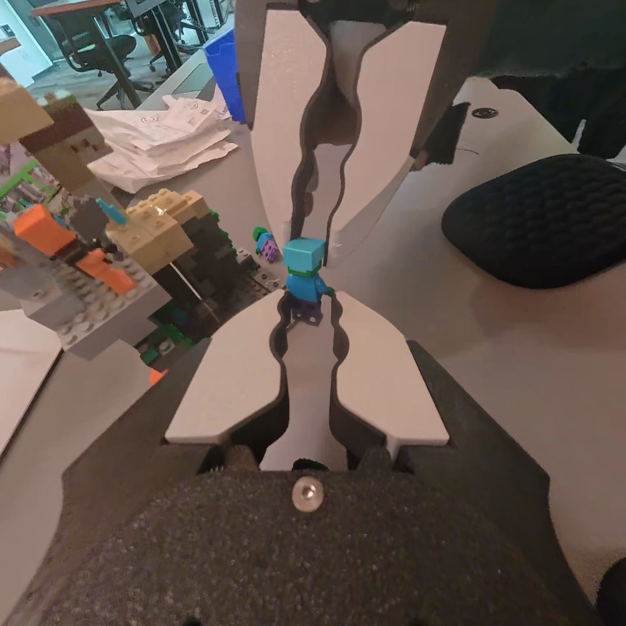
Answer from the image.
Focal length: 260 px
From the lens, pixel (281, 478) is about 0.051 m away.
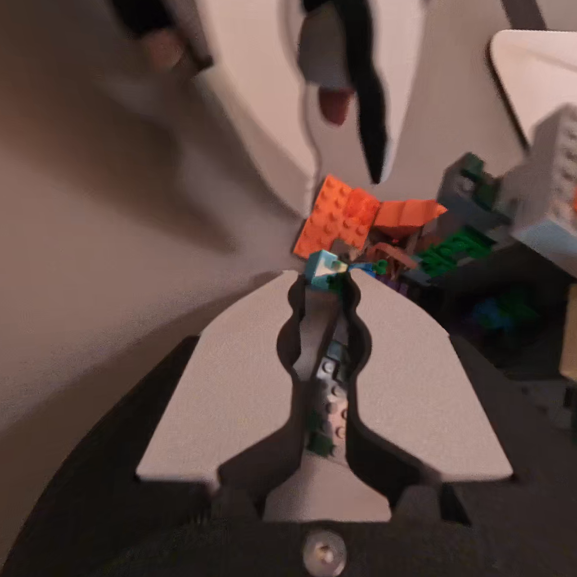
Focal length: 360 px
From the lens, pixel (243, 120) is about 0.110 m away.
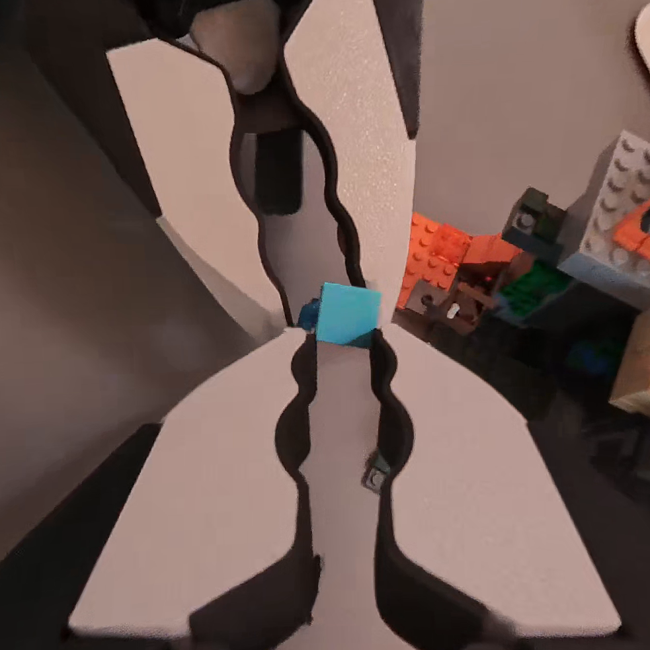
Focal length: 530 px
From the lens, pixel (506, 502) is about 0.076 m away.
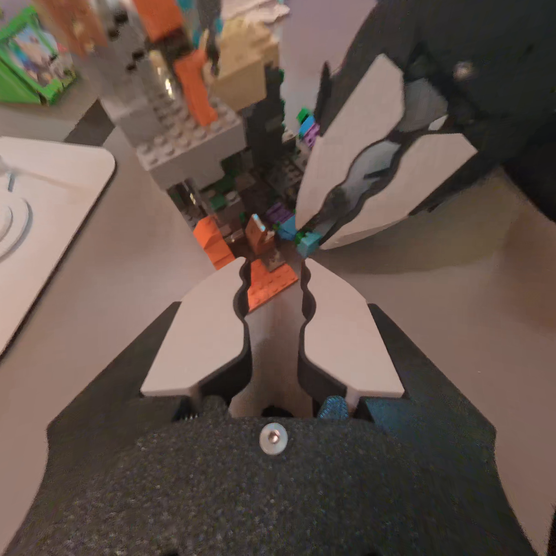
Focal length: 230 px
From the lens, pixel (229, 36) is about 0.131 m away.
